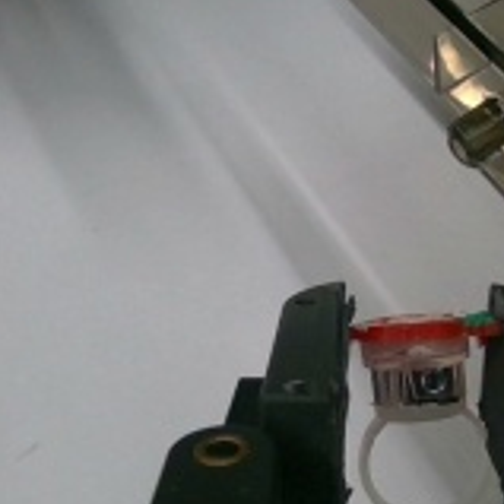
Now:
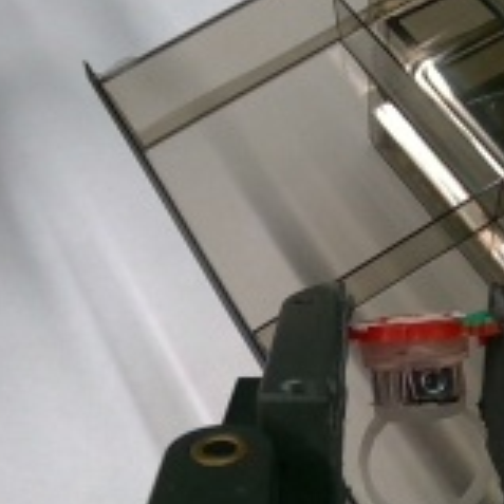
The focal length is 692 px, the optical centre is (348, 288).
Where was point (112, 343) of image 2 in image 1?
[237, 172]
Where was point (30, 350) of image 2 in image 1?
[154, 181]
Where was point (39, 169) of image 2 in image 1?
[148, 21]
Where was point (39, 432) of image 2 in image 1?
[171, 254]
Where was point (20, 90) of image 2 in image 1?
out of view
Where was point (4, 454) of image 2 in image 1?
[137, 275]
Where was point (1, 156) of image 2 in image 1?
[109, 12]
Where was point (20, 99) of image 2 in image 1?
out of view
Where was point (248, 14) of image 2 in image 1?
out of view
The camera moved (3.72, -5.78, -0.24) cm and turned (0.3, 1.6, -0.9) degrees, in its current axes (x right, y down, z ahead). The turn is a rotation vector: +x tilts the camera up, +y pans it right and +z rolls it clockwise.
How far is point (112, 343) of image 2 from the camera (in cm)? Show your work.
In image 1: (237, 172)
Lens distortion: small
Without the rotation = (237, 172) rotated by (-0.3, -1.6, 0.9) degrees = (219, 173)
Parallax in y = 173 - 343 = -170 px
Pixels from centre = 173 - 288 = -115 px
Depth = (focal length * move down - pixels from centre * move ahead) / parallax = (692 * (-5.78) - (-115) * (-0.24)) / (-170) = (-3999.76 - 27.6) / (-170) = -4027.36 / (-170) = 23.7 cm
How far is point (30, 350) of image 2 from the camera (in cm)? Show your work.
In image 1: (154, 181)
Lens distortion: small
Without the rotation = (154, 181) rotated by (-0.3, -1.6, 0.9) degrees = (135, 181)
Parallax in y = 181 - 350 = -169 px
Pixels from centre = 181 - 288 = -107 px
Depth = (focal length * move down - pixels from centre * move ahead) / parallax = (692 * (-5.78) - (-107) * (-0.24)) / (-169) = (-3999.76 - 25.68) / (-169) = -4025.44 / (-169) = 23.8 cm
